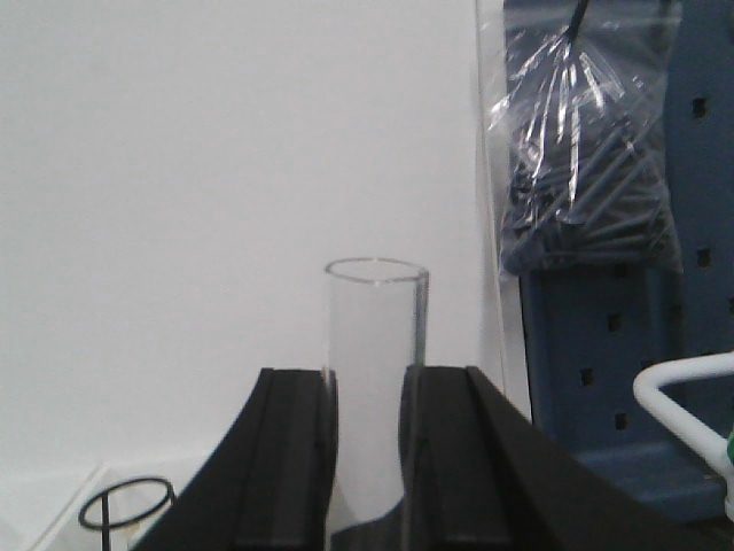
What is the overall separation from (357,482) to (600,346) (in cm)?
58.5

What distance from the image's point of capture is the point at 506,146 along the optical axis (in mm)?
588

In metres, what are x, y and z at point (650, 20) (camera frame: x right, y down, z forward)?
(0.283, -0.236, 0.572)

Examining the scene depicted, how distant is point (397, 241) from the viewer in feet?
2.10

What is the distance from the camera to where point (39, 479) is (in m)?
0.64

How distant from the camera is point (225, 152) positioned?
0.62m

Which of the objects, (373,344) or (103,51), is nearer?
(373,344)

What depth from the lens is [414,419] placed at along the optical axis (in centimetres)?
10.0

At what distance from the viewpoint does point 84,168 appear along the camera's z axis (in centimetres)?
61.3

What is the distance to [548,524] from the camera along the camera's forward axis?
0.217 feet

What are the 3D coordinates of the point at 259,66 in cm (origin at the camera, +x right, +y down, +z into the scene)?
(-11.3, -20.3, 60.9)

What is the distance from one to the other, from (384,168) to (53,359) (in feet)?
1.39

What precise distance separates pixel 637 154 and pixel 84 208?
1.875 feet

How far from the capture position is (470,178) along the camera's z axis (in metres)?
0.64

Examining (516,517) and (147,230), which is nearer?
(516,517)

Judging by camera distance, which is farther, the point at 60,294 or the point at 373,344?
the point at 60,294

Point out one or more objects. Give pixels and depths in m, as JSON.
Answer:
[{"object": "plastic bag", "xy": [585, 149], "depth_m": 0.558}]

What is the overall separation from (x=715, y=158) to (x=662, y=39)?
0.14 meters
